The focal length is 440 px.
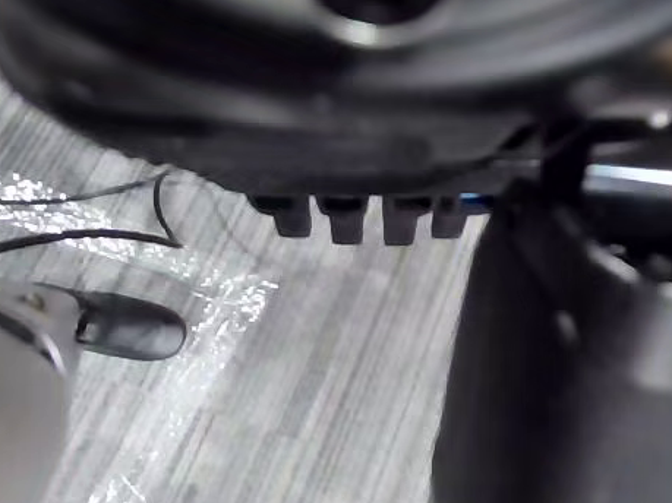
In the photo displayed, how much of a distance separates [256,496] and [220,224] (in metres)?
0.38

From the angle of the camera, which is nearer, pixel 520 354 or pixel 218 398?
pixel 520 354

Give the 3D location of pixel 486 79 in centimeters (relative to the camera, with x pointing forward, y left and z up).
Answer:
(4.3, -1.5, 1.7)

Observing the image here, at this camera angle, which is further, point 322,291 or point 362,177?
point 322,291

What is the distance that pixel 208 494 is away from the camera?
1.943 ft

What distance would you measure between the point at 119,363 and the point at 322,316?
264 millimetres

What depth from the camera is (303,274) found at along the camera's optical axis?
2.072 ft

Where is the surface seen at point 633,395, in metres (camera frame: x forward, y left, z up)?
(0.040, -0.029, -0.014)

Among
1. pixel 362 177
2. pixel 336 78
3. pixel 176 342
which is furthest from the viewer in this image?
pixel 176 342

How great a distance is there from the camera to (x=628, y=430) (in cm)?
4.1

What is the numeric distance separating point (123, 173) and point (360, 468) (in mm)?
534

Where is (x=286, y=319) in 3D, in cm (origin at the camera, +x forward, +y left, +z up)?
(62.6, 6.9, -9.7)

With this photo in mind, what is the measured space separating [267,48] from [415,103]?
0.02m

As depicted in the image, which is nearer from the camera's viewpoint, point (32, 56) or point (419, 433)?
point (32, 56)

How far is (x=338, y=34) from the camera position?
1.69 inches

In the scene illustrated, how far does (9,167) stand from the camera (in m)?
0.59

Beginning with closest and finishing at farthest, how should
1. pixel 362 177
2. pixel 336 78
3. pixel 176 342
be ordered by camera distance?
pixel 336 78 < pixel 362 177 < pixel 176 342

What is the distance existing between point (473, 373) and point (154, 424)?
61.7 cm

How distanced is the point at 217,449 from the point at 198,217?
1.027 feet

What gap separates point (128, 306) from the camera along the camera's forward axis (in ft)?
1.72

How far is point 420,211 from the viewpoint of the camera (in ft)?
0.41

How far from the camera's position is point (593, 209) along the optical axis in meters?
0.04

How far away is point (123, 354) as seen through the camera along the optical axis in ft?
1.75
